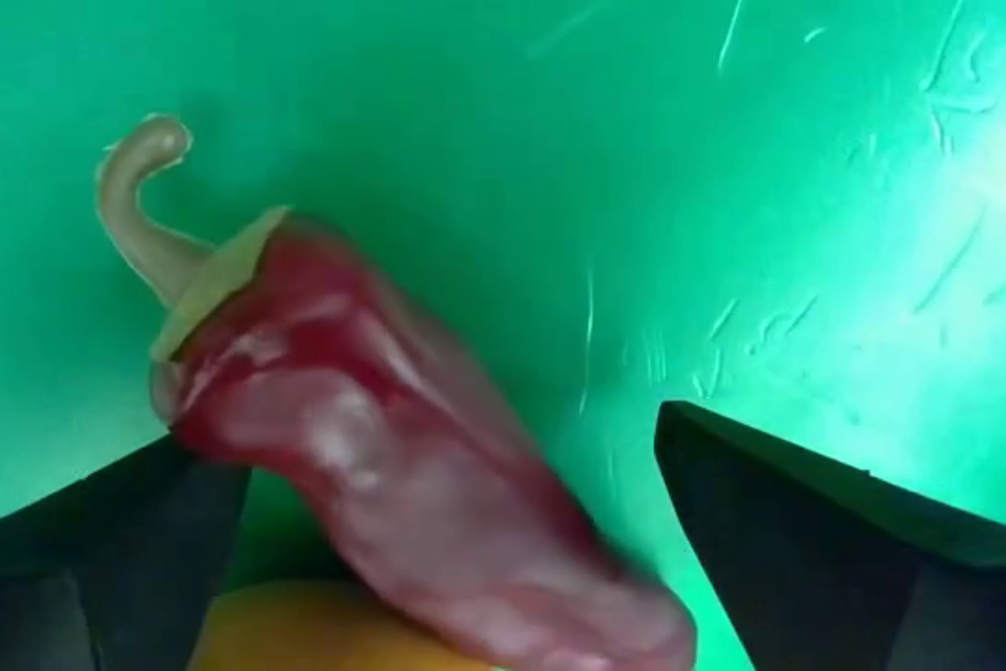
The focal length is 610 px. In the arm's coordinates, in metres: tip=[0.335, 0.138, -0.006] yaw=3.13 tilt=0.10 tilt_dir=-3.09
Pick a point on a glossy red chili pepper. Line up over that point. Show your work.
Glossy red chili pepper: at (377, 448)
Going straight down, the gripper lands at: (471, 439)
Error right in the image ≈ -0.017 m
Error up in the image ≈ 0.015 m
Image right, in the arm's axes = (cos(yaw), sin(yaw)) = (cos(3.13), sin(3.13)) = (-1.000, 0.012)
Image up, in the arm's axes = (-sin(yaw), cos(yaw)) = (-0.012, -1.000)
Move = error right × image right + error up × image up = -0.017 × (-1.000, 0.012) + 0.015 × (-0.012, -1.000) = (0.017, -0.015) m
Target = tip + move = (0.335, 0.138) + (0.017, -0.015) = (0.352, 0.123) m
Length of the move = √(0.017² + (-0.015)²) = 0.023 m
Lined up to begin with (within 0.02 m)? 0.023 ≥ 0.02, so no
